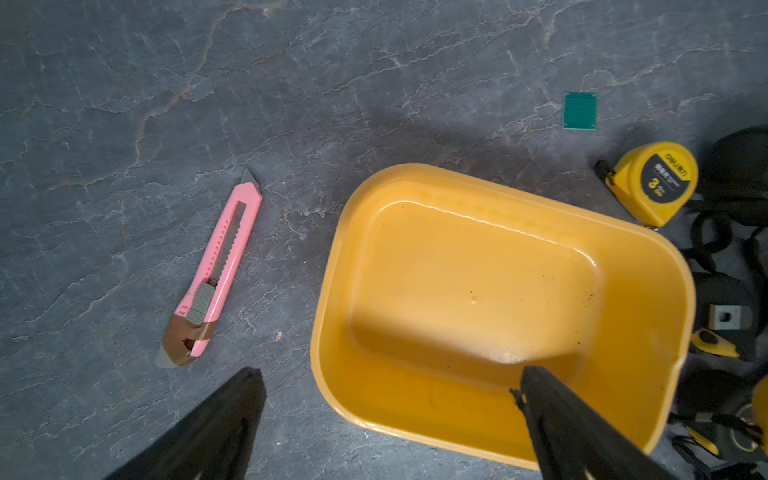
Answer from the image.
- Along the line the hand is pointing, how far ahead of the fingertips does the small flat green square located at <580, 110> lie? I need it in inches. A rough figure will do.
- 8 inches
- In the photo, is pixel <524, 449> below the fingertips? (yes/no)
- yes
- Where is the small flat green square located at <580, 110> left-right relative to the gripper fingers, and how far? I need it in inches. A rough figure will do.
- right by 7 inches
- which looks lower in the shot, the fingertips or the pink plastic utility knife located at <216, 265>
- the fingertips
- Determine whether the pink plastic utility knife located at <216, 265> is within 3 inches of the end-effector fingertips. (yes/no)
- no
